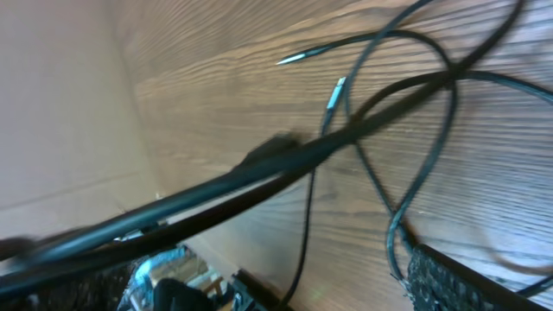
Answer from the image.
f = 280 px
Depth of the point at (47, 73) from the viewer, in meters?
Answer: It's about 0.633 m away.
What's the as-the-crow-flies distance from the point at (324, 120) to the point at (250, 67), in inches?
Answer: ~4.8 in
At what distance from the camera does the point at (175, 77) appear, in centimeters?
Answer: About 50.4 cm.
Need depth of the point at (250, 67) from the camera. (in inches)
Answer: The point at (250, 67) sits about 13.0 in away.
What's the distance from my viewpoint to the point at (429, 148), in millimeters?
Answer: The depth is 199 mm.
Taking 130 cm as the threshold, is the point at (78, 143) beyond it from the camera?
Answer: nope
